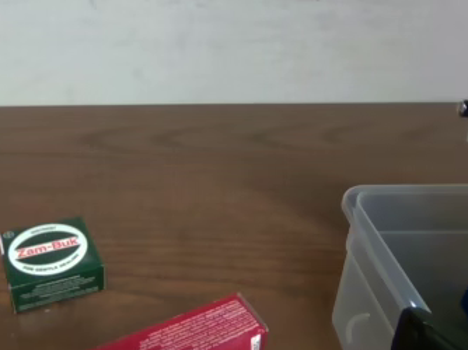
Which vertical edge of the picture, left or right, is nearest to the green box near (53, 265)?

Left

Which side of the frame should the arm head for if it wants to touch the green box near (53, 265): right or left?

Left

